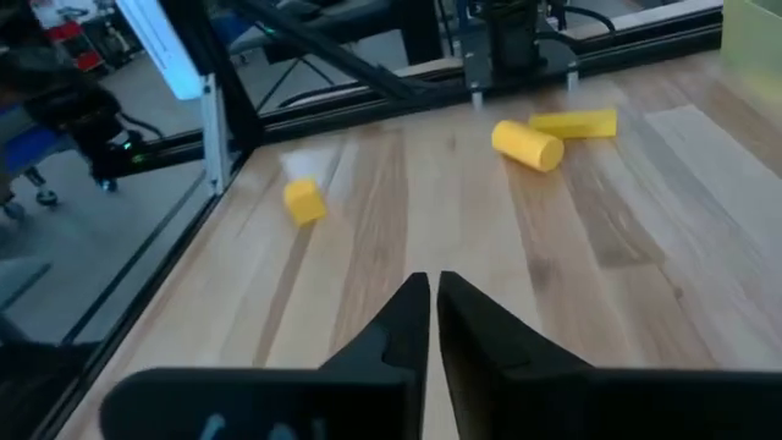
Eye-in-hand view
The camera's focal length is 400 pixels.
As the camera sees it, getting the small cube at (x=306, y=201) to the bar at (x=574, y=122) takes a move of 249 mm right, 71 mm up and 10 mm back.
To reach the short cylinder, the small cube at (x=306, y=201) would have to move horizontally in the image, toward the right.
